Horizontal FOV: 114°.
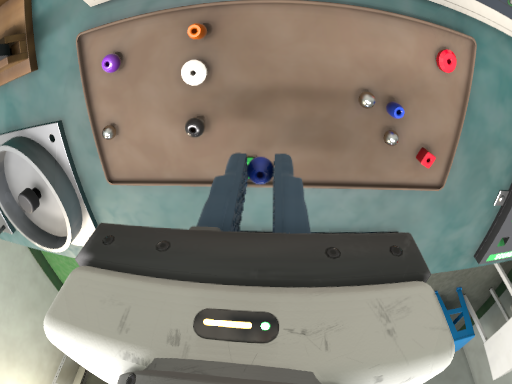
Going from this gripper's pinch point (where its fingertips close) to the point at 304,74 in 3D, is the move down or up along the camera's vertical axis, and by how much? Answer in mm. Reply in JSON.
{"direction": "up", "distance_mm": 76}

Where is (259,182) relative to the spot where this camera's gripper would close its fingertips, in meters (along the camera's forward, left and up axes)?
(-0.006, 0.001, -0.010)

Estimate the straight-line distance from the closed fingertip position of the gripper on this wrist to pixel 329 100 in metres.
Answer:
0.087

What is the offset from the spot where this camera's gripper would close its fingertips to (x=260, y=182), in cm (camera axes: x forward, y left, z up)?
(-0.6, 0.0, -1.0)

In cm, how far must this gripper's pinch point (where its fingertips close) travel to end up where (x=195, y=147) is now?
8.7

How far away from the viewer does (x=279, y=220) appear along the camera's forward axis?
0.103 meters

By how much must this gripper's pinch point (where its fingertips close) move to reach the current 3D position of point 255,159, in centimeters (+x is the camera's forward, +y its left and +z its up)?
(-0.8, 0.3, 0.4)

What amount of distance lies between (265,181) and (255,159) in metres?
0.015

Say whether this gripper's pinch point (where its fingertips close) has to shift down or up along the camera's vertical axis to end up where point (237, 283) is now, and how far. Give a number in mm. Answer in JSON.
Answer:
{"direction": "down", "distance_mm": 40}

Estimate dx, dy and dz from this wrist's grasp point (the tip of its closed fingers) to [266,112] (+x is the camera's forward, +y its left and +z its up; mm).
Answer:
(40, -6, 49)

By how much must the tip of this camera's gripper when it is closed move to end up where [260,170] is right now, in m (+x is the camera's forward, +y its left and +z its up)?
(-0.011, 0.000, -0.003)

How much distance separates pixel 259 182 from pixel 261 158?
0.048ft

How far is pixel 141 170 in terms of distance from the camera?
0.789 feet

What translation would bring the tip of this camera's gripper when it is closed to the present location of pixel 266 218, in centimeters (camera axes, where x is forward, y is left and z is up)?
(10.5, -0.8, -4.4)

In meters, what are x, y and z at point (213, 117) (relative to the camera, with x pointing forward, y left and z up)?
(0.208, 0.036, 0.063)

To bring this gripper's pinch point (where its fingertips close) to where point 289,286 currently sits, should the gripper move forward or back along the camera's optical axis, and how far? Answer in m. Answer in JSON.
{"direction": "back", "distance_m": 0.100}

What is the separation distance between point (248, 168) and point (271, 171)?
0.046 ft

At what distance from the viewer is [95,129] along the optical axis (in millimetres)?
214

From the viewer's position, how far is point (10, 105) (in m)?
0.204

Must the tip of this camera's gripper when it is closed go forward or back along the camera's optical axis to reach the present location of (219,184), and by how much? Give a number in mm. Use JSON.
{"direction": "back", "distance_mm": 37}
